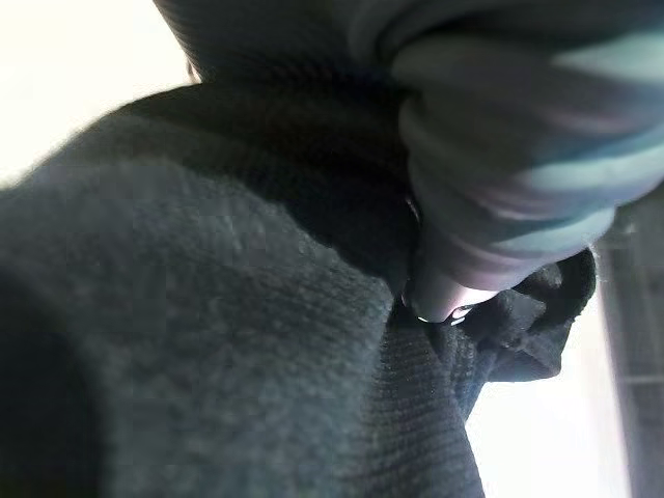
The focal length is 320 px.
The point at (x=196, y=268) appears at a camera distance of 6.2 cm.
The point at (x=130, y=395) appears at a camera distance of 4.8 cm.
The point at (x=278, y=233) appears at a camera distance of 6.9 cm.
